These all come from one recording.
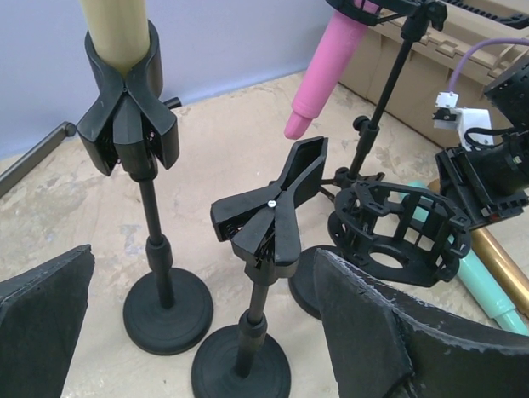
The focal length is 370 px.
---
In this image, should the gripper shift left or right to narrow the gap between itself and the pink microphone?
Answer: right
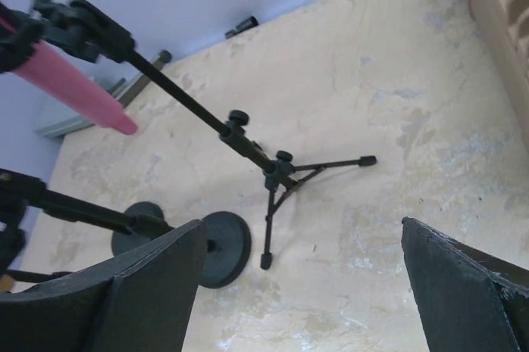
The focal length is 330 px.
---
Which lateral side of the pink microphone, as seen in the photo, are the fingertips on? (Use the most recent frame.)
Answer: right
